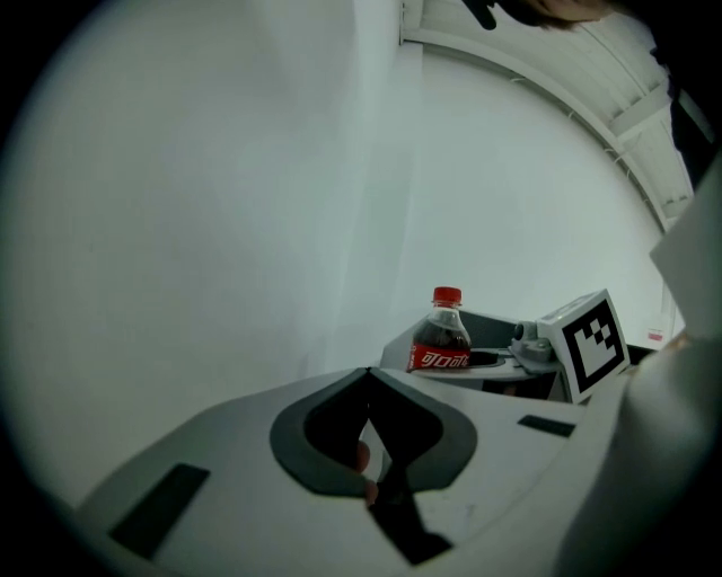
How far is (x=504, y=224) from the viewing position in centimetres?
52.7

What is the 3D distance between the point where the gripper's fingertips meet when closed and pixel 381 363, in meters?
0.501

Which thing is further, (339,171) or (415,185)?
(415,185)

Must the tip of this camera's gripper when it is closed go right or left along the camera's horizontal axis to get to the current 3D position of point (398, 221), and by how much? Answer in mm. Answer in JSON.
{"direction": "right", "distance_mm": 97}

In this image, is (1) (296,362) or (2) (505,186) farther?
(2) (505,186)

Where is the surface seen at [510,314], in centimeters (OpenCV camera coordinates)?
(55.8, 10.7, 52.9)

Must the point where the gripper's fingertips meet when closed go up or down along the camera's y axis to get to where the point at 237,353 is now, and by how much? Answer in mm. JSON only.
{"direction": "down", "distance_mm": 43}

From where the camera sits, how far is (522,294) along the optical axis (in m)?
0.525

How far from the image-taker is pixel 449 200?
0.538 metres

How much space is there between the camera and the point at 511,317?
52.9 centimetres

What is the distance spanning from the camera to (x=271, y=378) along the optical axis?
274 millimetres

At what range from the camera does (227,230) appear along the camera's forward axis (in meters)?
0.167

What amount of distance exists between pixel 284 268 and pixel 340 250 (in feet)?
0.639

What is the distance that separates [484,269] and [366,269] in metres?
0.426

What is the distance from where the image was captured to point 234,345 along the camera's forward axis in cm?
19.8

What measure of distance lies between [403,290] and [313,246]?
33.2cm

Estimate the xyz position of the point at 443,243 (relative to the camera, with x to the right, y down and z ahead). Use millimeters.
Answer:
(273, -147, 542)

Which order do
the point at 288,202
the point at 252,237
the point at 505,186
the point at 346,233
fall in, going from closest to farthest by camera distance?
the point at 252,237
the point at 288,202
the point at 346,233
the point at 505,186

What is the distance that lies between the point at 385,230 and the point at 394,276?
0.142 meters

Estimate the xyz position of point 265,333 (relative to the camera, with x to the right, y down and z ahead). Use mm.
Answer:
(-162, 76, 254)

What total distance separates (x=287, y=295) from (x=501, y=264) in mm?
698

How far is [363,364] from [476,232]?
0.594 meters

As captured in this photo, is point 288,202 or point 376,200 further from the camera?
point 376,200

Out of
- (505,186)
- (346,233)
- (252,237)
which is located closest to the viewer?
(252,237)

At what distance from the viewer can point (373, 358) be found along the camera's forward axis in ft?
1.605

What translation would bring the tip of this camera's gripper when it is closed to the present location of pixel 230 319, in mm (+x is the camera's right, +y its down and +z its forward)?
(-184, -10, 81)

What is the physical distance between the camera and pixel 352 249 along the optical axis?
1.635 feet
